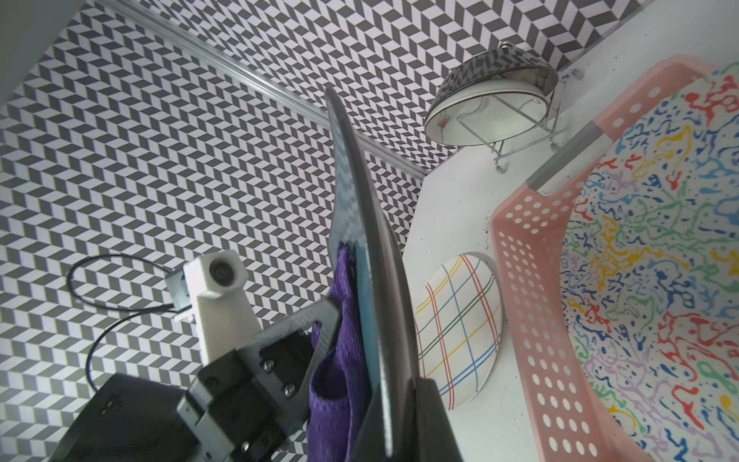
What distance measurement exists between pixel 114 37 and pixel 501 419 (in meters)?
1.04

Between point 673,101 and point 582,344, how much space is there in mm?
208

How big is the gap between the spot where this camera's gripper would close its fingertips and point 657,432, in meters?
0.24

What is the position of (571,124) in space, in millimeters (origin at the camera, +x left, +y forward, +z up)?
(-265, 362, 150)

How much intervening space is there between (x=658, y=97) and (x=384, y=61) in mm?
460

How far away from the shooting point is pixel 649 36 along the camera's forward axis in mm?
308

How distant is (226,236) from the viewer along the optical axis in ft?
2.14

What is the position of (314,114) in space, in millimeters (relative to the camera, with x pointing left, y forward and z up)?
(203, 763, 344)

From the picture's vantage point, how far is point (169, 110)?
63.2 centimetres

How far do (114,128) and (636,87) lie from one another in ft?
2.99

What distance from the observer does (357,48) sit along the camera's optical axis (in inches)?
20.86

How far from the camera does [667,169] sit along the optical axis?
0.660 ft

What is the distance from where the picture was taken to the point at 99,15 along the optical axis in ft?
1.95

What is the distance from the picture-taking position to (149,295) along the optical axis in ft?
1.90

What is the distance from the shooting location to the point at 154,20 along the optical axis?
2.015 ft

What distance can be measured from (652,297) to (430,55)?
488 millimetres

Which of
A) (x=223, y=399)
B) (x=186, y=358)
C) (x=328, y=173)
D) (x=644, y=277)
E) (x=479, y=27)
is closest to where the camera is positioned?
(x=223, y=399)

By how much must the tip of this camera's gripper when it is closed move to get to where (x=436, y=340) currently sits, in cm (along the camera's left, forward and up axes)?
(-9.6, 37.1, -12.0)

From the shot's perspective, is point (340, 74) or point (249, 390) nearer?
point (249, 390)

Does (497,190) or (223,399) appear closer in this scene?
(223,399)

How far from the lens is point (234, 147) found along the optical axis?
2.237 feet

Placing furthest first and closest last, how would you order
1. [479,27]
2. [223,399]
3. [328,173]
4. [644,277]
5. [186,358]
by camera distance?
[328,173], [186,358], [479,27], [644,277], [223,399]

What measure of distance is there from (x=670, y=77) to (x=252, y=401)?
390mm

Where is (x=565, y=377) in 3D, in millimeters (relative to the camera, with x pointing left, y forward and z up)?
(-168, 238, -119)

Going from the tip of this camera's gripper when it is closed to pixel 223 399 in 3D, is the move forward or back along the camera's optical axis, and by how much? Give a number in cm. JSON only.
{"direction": "forward", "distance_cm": 7.9}

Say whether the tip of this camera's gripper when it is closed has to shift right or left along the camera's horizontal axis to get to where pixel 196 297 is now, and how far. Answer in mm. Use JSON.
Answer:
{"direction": "left", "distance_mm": 149}

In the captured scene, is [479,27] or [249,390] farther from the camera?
[479,27]
